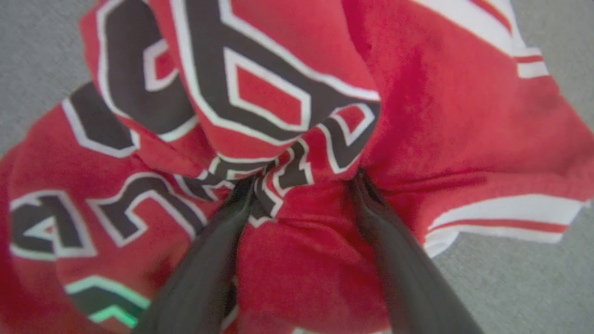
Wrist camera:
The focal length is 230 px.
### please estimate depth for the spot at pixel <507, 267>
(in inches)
around 3.6in

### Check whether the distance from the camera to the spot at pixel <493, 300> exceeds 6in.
no

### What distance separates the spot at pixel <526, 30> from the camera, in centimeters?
around 10.0cm

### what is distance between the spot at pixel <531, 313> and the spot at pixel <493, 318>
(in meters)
around 0.021m

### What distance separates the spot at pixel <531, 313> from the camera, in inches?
around 3.7in

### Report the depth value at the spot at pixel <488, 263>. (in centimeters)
around 9.1cm

